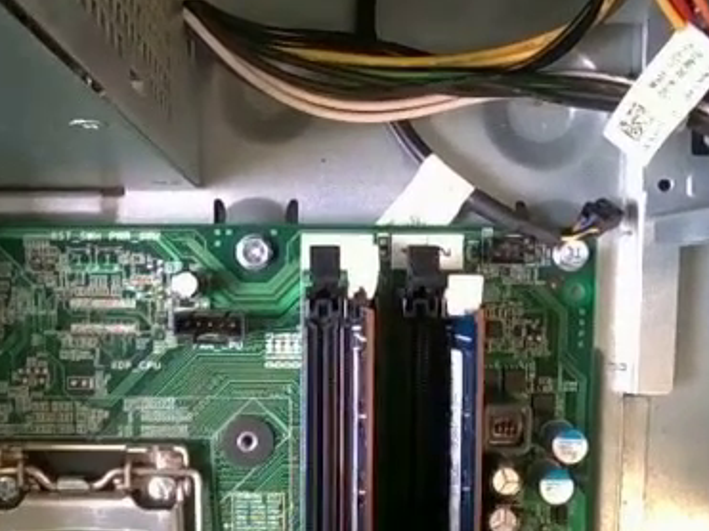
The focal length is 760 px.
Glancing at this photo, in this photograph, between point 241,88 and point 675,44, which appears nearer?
point 675,44

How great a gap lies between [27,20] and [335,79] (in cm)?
10.8

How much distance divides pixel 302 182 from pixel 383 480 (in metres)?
0.073

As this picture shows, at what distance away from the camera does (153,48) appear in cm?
12.3

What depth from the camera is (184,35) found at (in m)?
0.158

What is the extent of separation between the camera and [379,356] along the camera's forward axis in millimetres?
156

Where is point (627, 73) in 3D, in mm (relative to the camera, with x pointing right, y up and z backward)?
(64, 44, -185)

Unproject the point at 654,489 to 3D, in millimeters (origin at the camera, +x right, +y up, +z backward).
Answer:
(77, -58, -195)

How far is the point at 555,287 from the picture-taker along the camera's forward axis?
177 millimetres

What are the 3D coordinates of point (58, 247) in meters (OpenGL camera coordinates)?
(-0.067, 0.004, -0.168)

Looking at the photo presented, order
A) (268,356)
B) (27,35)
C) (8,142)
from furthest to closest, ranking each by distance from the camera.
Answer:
(268,356) → (8,142) → (27,35)

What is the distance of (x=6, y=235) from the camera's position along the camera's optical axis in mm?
167

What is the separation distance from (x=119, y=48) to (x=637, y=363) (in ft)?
0.460

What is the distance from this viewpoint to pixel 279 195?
0.180 metres

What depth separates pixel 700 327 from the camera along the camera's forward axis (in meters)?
0.196

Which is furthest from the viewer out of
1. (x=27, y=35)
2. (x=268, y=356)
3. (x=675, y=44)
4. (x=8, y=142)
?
(x=268, y=356)

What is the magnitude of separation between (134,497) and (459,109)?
0.118 metres

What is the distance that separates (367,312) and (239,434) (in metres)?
0.044

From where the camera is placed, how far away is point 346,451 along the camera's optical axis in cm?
14.3

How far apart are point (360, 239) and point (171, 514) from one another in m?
0.075

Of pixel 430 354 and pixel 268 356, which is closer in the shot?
pixel 430 354

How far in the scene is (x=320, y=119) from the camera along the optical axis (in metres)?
0.181
